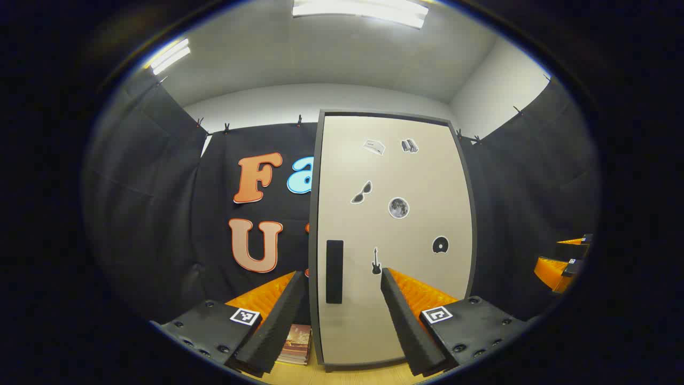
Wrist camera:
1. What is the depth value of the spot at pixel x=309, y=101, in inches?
63 inches
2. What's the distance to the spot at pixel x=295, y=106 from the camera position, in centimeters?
158 centimeters
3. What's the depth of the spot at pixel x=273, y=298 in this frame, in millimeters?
90 millimeters
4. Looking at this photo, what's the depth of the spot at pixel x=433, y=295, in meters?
0.08 meters
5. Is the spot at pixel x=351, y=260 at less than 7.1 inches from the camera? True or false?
false
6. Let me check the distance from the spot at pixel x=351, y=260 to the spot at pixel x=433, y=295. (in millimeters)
260 millimeters
